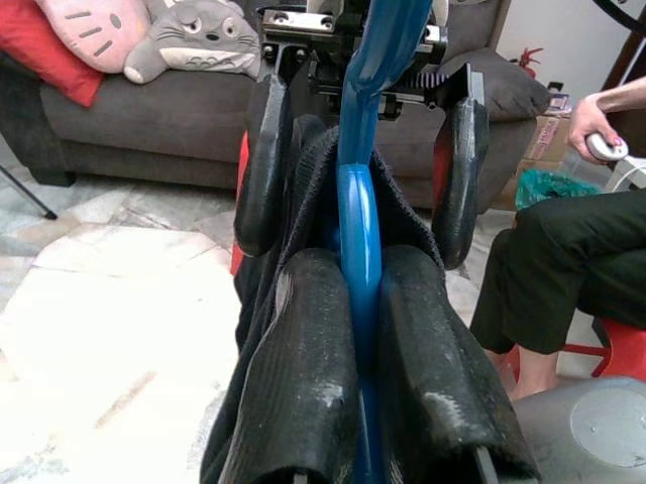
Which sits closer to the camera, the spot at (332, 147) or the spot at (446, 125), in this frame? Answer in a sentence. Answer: In this photo, of the spot at (332, 147) and the spot at (446, 125), the one closer to the camera is the spot at (332, 147).
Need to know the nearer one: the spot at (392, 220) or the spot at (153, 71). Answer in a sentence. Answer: Comparing the spot at (392, 220) with the spot at (153, 71), the nearer to the camera is the spot at (392, 220).
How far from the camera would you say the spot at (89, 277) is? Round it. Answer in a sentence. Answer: The picture puts the spot at (89, 277) at a depth of 110 cm.
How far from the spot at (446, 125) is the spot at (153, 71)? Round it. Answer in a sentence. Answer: Going straight from the spot at (153, 71) to the spot at (446, 125) covers 133 cm.
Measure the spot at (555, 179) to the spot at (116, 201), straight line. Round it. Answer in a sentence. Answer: The 3D distance between the spot at (555, 179) and the spot at (116, 201) comes to 148 cm.
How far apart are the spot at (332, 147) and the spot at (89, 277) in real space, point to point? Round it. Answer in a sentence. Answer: A straight line from the spot at (332, 147) to the spot at (89, 277) would be 118 cm long.
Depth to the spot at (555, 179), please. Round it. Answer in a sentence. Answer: The spot at (555, 179) sits 133 cm from the camera.
